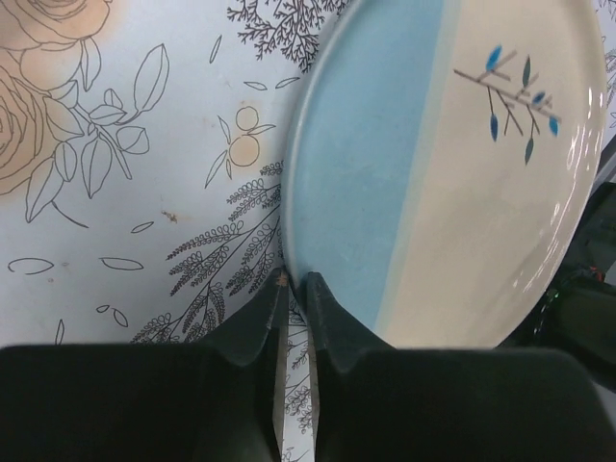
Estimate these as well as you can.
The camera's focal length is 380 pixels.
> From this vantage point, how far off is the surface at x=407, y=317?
185 millimeters
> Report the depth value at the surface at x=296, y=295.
151 millimeters
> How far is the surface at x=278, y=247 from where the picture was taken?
150 millimeters
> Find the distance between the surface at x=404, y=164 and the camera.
158 millimeters
